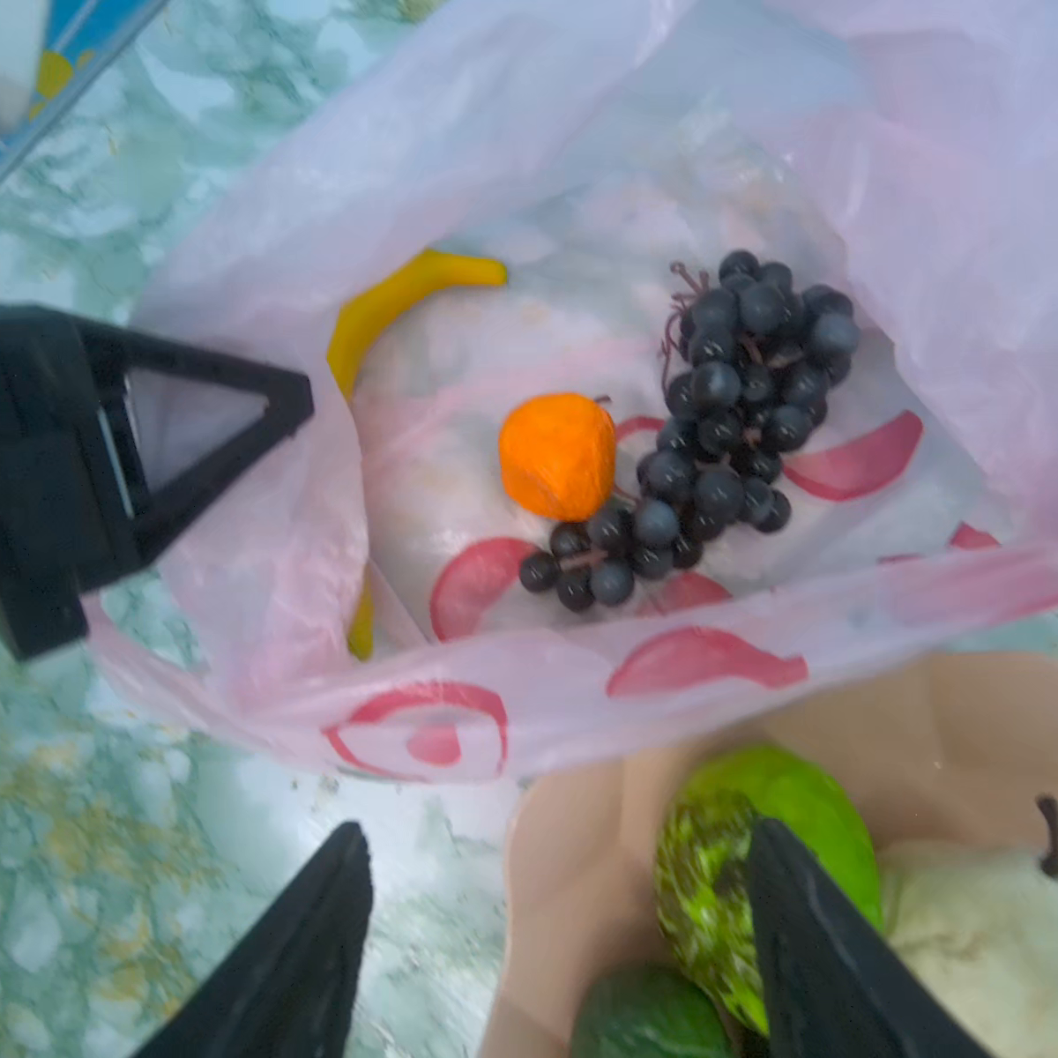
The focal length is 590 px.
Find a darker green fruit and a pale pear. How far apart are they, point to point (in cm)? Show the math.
Darker green fruit: at (651, 1017), depth ≈ 17.9 cm
Pale pear: at (982, 925), depth ≈ 16.7 cm
Offset in the image plane ≈ 9.7 cm
Depth offset = 17.9 − 16.7 = 1.2 cm
Total distance = √(offset in the image plane² + depth offset²) = √(9.7² + 1.2²) = 9.8 cm
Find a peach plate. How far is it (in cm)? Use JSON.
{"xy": [992, 716], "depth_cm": 20.2}
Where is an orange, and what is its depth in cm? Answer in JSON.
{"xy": [557, 454], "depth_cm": 22.8}
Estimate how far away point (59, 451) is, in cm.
13.2
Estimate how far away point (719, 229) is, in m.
0.308
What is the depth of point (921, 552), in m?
0.266
